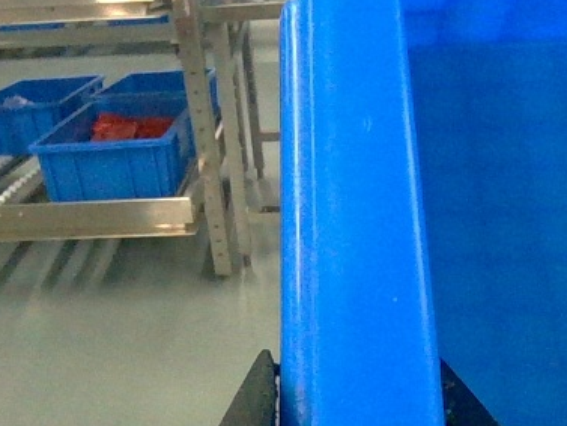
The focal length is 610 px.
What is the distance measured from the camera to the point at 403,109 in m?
0.089

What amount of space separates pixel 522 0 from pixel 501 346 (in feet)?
0.471

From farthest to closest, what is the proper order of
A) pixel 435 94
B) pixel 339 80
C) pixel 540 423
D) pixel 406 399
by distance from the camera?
pixel 435 94 > pixel 540 423 > pixel 339 80 > pixel 406 399

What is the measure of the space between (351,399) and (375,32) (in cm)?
5.7

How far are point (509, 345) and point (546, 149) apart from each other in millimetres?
90

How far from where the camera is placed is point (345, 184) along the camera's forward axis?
0.277 feet

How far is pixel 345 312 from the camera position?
0.076 m

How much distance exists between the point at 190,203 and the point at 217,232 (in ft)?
0.682

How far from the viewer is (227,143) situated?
1.707 m

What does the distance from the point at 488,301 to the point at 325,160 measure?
6.91 inches

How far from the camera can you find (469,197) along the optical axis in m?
0.258

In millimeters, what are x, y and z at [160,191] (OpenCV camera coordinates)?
(-319, -54, 1601)

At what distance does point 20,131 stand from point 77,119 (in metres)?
0.369

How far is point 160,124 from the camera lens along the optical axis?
1.906 meters

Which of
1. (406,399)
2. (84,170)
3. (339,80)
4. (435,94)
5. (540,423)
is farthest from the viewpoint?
(84,170)

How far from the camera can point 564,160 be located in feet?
0.860

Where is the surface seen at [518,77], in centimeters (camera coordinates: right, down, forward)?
(10.7, -6.2, 27.8)

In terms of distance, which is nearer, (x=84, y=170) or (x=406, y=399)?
(x=406, y=399)

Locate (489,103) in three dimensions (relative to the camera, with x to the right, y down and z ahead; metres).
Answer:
(0.093, -0.049, 0.276)

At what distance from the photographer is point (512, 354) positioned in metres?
0.229

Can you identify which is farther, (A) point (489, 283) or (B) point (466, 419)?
(A) point (489, 283)

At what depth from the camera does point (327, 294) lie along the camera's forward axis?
0.255 feet

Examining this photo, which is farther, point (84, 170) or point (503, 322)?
point (84, 170)
